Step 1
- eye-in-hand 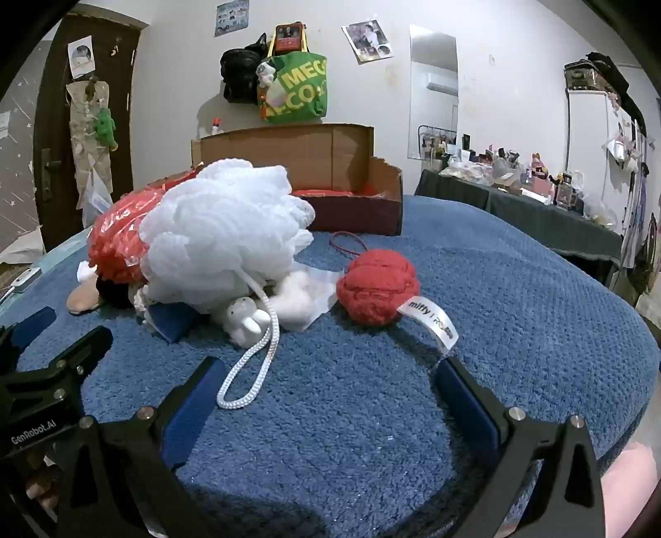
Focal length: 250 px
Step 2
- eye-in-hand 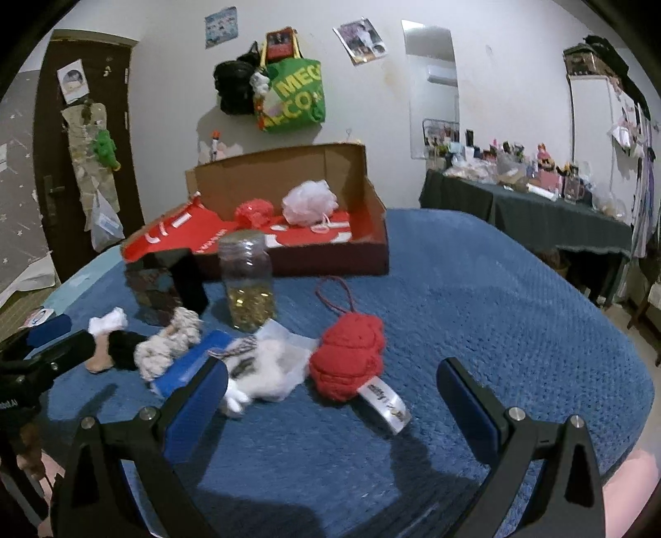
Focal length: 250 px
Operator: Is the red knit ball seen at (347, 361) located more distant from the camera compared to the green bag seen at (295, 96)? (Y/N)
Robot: N
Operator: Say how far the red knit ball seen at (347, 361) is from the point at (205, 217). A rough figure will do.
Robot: 46 centimeters
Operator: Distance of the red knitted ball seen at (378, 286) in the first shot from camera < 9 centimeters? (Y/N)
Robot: N
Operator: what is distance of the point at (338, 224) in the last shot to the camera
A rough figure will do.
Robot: 43 centimeters
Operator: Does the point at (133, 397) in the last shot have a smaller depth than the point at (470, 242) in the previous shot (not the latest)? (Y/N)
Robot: Y
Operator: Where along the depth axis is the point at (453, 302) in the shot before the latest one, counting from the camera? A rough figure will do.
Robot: 16 centimeters
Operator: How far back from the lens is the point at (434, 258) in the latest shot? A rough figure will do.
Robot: 30 centimeters
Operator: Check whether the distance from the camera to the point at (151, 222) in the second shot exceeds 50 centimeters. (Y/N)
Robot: N
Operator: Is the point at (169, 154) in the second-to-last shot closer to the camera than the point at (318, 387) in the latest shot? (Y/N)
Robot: N
